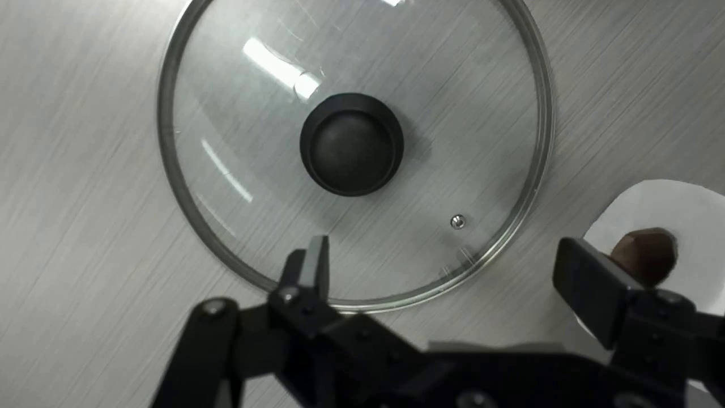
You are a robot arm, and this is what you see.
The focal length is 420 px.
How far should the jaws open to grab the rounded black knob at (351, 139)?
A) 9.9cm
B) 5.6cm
B
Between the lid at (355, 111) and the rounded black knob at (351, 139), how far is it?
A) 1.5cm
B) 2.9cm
A
